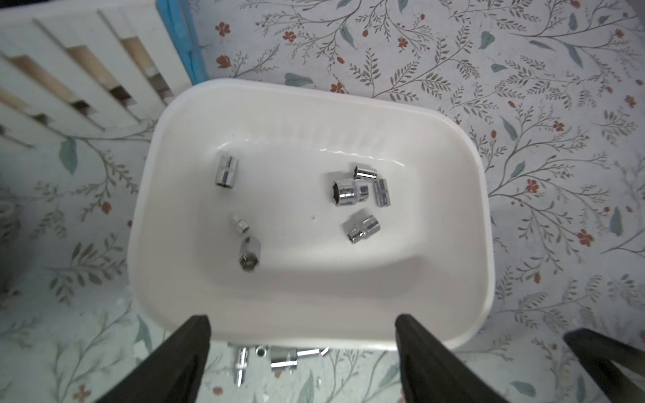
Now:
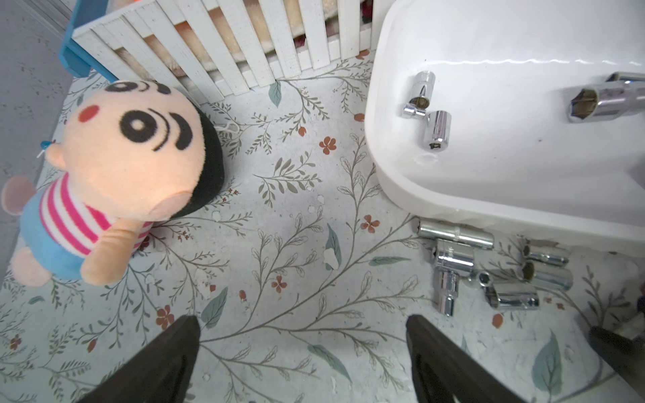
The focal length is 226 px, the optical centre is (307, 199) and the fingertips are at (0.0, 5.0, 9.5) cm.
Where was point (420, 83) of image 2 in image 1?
[222, 168]
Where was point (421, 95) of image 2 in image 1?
[223, 182]
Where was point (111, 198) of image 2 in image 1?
out of view
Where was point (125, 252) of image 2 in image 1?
out of view
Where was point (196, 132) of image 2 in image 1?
out of view
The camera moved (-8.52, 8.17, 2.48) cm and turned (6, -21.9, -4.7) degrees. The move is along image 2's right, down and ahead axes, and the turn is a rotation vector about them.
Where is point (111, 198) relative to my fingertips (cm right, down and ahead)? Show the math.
In image 1: out of view, so can't triangulate
Depth by eye ≈ 14.9 cm
Right of the camera = (x - centre x) · depth / focal length = (111 - 307) · 14.9 / 226 = -12.9 cm
Down from the camera = (y - centre y) · depth / focal length = (198 - 199) · 14.9 / 226 = -0.1 cm
From the fingertips = (right, down, depth) - fingertips = (-12.9, -0.1, 14.9) - (0.0, 5.0, 9.5) = (-12.9, -5.1, 5.4) cm
Between the fingers? no
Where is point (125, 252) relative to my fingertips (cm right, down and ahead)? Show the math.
In image 1: out of view, so can't triangulate
Depth by eye ≈ 17.3 cm
Right of the camera ≈ -13.9 cm
Down from the camera ≈ 3.8 cm
From the fingertips = (right, down, depth) - fingertips = (-13.9, 3.8, 17.3) - (0.0, 5.0, 9.5) = (-13.9, -1.2, 7.8) cm
Between the fingers? no
